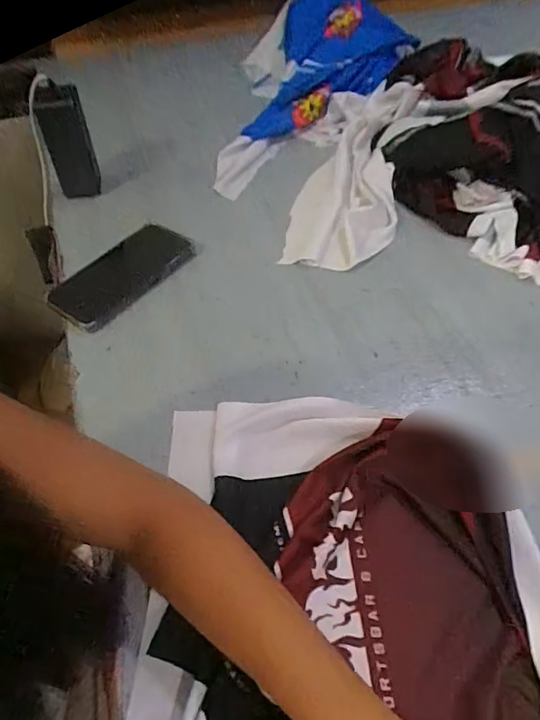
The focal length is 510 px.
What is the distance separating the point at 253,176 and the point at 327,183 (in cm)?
11.9

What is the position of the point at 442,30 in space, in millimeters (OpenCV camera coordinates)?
(452, -866, 1344)

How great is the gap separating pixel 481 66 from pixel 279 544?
29.87 inches

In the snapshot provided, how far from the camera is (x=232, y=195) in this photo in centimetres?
74.2

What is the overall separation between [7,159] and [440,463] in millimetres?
678

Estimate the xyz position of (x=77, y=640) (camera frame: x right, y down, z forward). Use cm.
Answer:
(-12.3, 17.9, 32.7)

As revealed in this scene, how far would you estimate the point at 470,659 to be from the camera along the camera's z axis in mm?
349

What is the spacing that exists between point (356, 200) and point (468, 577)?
18.73 inches

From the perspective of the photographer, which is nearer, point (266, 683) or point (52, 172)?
point (266, 683)

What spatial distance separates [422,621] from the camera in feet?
1.196

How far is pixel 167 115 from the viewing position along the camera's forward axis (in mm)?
1024

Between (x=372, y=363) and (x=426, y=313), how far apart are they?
0.322 ft

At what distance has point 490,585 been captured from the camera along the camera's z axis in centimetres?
37.3

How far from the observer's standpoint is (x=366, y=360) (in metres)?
0.518

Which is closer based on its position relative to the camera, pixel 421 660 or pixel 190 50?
pixel 421 660

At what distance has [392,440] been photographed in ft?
1.438

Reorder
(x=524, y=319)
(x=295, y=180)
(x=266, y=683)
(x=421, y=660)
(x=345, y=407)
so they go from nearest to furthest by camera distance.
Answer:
(x=266, y=683)
(x=421, y=660)
(x=345, y=407)
(x=524, y=319)
(x=295, y=180)

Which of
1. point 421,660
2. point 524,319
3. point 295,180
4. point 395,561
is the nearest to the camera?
point 421,660

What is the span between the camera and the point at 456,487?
1.339 ft

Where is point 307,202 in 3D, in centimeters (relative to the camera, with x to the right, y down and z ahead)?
(5.1, -21.3, 69.2)

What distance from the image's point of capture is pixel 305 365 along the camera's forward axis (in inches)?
20.56

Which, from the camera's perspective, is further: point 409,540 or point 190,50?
point 190,50

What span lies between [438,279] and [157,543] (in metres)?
0.426
